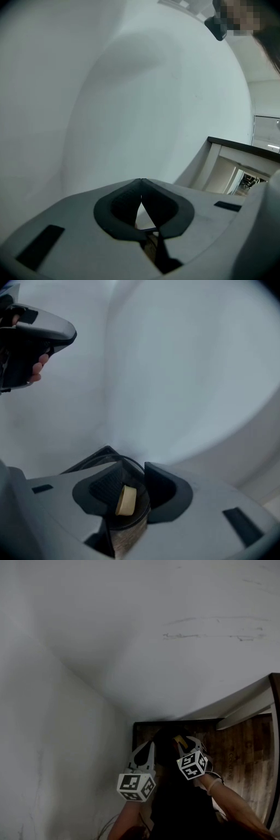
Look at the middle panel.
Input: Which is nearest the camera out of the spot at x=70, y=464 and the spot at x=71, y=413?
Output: The spot at x=71, y=413 is closer.
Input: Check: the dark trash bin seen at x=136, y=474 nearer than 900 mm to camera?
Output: Yes
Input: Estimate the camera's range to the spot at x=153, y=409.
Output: 222 mm from the camera.
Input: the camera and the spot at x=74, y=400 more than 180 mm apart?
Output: Yes
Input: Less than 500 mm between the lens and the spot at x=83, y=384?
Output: Yes
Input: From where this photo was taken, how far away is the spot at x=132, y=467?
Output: It's about 436 mm away.
